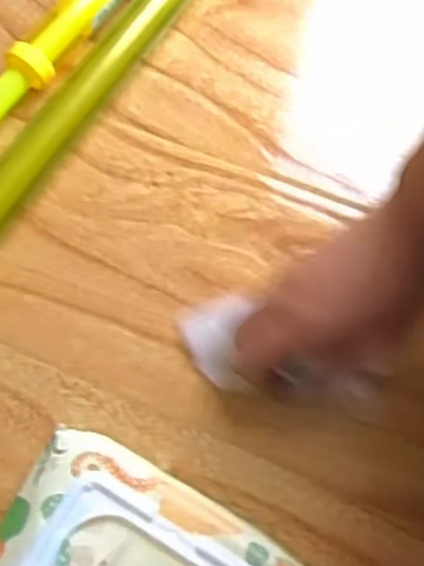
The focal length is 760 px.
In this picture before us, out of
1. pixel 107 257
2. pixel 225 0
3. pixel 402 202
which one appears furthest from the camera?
pixel 225 0

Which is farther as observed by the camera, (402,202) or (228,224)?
(228,224)

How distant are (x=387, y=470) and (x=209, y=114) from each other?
0.737 ft

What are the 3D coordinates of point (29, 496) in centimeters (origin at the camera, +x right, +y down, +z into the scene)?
(-8.0, 9.1, 34.8)

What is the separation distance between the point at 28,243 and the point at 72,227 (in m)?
0.026

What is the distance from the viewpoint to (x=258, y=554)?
339 mm

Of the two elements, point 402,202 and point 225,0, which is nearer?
point 402,202

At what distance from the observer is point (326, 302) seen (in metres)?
0.356

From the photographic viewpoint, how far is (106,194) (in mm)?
444

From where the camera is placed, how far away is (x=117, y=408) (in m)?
0.405

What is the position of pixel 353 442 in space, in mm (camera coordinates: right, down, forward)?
(71, 78, 400)

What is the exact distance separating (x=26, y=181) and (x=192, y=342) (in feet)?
0.444

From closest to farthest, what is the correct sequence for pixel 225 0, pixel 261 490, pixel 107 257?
pixel 261 490 < pixel 107 257 < pixel 225 0

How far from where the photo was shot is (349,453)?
0.398 metres

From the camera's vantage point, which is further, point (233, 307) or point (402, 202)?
point (233, 307)

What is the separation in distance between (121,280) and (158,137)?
0.094 m

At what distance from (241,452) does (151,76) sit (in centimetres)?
23.4

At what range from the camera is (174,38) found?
19.08 inches

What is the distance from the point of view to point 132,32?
475 millimetres

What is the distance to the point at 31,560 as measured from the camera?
333 millimetres

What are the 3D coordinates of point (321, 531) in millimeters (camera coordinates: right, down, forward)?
(52, 116, 386)

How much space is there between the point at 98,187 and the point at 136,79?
8.0 cm

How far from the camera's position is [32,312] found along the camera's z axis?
0.419m
